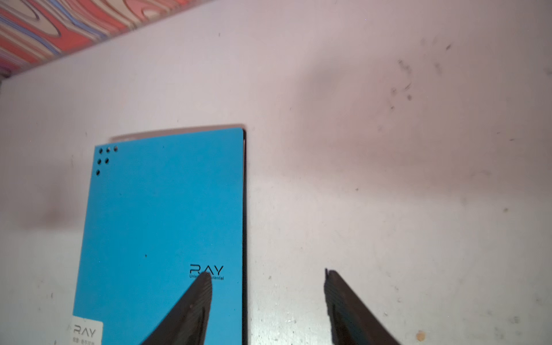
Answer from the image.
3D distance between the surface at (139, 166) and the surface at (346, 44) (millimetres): 294
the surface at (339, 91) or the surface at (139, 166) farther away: surface at (139, 166)
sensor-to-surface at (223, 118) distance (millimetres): 251
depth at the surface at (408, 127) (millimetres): 182
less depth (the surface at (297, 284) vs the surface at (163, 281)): surface at (297, 284)
